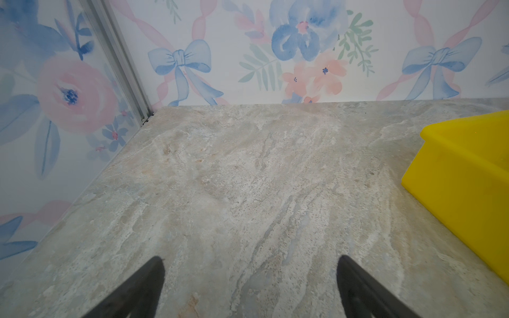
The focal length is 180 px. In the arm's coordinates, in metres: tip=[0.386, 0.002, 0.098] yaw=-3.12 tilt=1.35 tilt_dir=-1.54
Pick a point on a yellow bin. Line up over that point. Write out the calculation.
Yellow bin: pixel (456, 176)
Spot straight below the gripper: (256, 313)
Gap right in the picture: about 0.197 m
Gap up in the picture: about 0.080 m
Picture right, in the arm's axes = (cos(yaw), sin(yaw)) = (cos(-3.12), sin(-3.12)) = (-1.000, -0.022)
Picture up, in the arm's axes = (-sin(yaw), cos(yaw)) = (0.022, -1.000)
Move = gap right * picture right + gap up * picture up = 0.197 * (-1.000, -0.022) + 0.080 * (0.022, -1.000) = (-0.195, -0.084) m
Goal = tip + move = (0.386, 0.002) + (-0.195, -0.084) = (0.191, -0.082) m
Distance to move = sqrt((-0.195)^2 + (-0.084)^2) = 0.212 m
Already lined up (within 0.02 m)? 0.212 >= 0.02, so no
